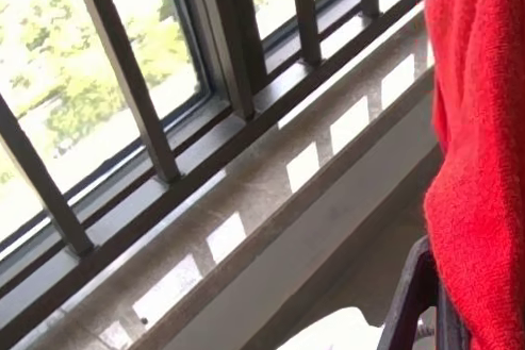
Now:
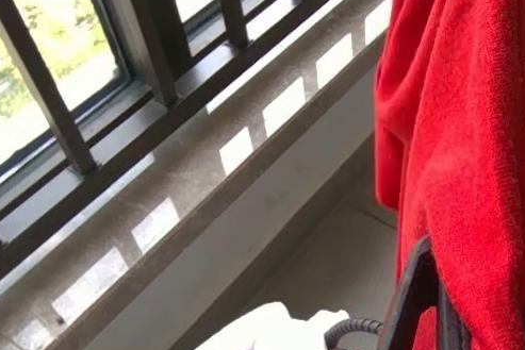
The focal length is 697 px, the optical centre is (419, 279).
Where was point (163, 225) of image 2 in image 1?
[237, 233]
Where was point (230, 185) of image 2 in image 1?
[302, 196]
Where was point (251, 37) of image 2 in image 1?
[324, 56]
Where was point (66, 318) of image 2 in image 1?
[149, 319]
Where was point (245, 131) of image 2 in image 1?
[313, 146]
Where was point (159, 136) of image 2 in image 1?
[237, 148]
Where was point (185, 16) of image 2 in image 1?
[264, 33]
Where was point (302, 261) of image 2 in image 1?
[362, 271]
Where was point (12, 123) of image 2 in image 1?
[106, 134]
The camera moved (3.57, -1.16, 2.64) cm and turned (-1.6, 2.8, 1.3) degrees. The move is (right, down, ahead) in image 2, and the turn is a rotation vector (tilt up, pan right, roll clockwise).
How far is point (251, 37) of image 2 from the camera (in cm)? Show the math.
In image 1: (324, 56)
Lens distortion: small
Corrected for the turn = (324, 56) rotated by (1.6, -2.8, -1.3) degrees = (283, 35)
Shift in x = 283 − 251 = 32 px
Pixels from centre = 283 − 419 = -136 px
Depth = (focal length × move right − pixels from centre × move ahead) / shift = (697 × 3.57 − (-136) × 2.64) / 32 = (2488.29 − (-359.04)) / 32 = 2847.33 / 32 = 89.0 cm
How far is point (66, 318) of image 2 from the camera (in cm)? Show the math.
In image 1: (149, 319)
Lens distortion: small
Corrected for the turn = (149, 319) rotated by (1.6, -2.8, -1.3) degrees = (110, 307)
Shift in x = 110 − 66 = 44 px
Pixels from centre = 110 − 419 = -309 px
Depth = (focal length × move right − pixels from centre × move ahead) / shift = (697 × 3.57 − (-309) × 2.64) / 44 = (2488.29 − (-815.76)) / 44 = 3304.05 / 44 = 75.1 cm
